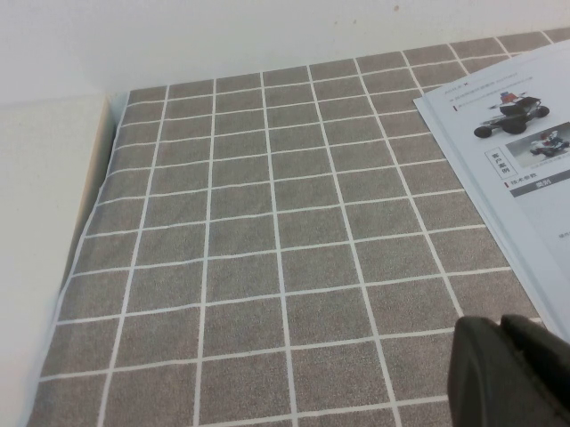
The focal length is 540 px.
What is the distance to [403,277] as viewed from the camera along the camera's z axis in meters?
0.31

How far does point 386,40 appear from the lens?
0.46 m

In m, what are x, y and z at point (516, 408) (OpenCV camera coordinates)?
(0.033, 0.026, 0.076)

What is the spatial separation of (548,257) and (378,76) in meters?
0.22

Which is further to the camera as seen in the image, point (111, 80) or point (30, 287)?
point (111, 80)

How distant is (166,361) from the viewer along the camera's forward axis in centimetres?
28.3

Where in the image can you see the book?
(526, 178)

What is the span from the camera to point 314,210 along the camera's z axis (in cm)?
36.1

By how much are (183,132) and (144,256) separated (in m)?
0.13

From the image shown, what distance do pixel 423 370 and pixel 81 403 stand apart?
0.568 feet

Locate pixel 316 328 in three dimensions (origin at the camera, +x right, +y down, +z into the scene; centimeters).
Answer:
(1.9, 5.8, 28.6)

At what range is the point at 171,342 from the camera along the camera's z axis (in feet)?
0.95

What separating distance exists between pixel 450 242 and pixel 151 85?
0.934 feet

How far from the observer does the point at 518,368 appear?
87 millimetres

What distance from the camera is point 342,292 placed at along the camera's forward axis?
0.30 metres

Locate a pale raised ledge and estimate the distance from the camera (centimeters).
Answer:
(44, 230), 35.5 centimeters

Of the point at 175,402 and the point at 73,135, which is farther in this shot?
the point at 73,135

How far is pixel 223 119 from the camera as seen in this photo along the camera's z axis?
433 mm
